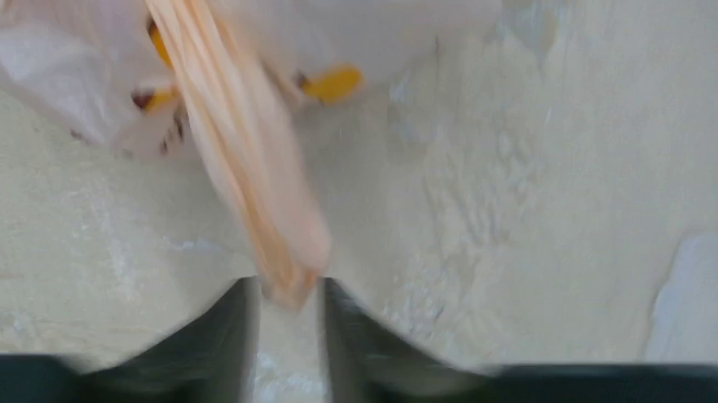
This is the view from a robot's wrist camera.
<question>In the approach direction, what's the distance between the fingertips and the bag at x=45, y=50? (Unit: inches) No need to be exact. Just the number.</question>
<answer>2</answer>
<question>In which direction and by how much should the end effector translate sideways to align with the bag at x=45, y=50? (Unit: inches) No need to be exact. Just the number. Use signs: + is right.</question>
<answer>-3</answer>
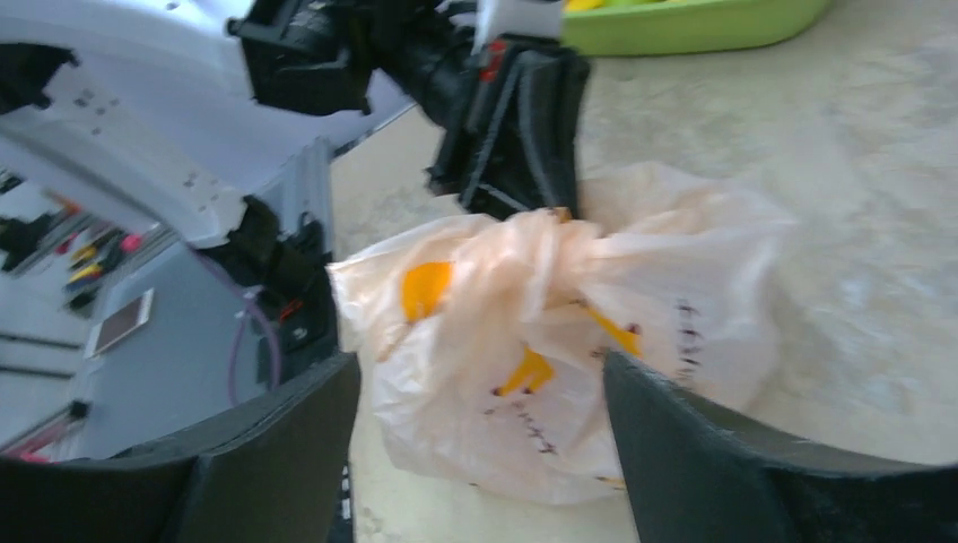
<question>In the approach direction, what's the distance between the fingertips and the bag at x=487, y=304? (Unit: inches) No need to be exact. Just the number.</question>
<answer>3</answer>
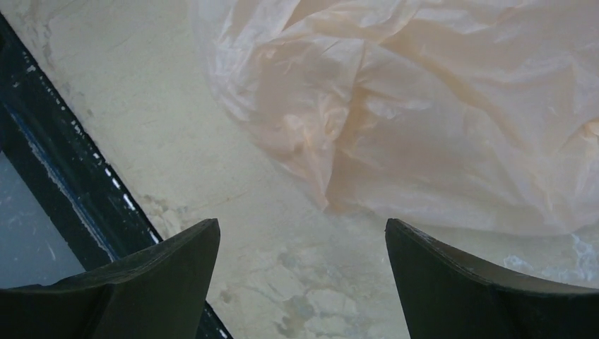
<question>In the approach direction, what's the distance between the fingertips and the plastic bag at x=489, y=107? (Unit: inches) No need to be exact. Just the number.</question>
<answer>3</answer>
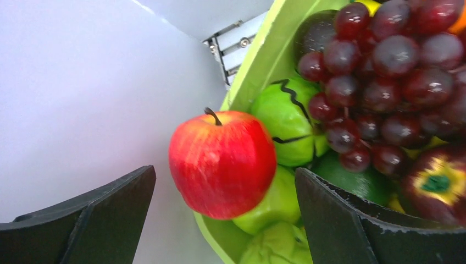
<question>In the approach direction, what's the distance between the fingertips and the lime-green tray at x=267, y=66? (Unit: inches) No need to be exact. Just the number.</question>
<answer>4</answer>
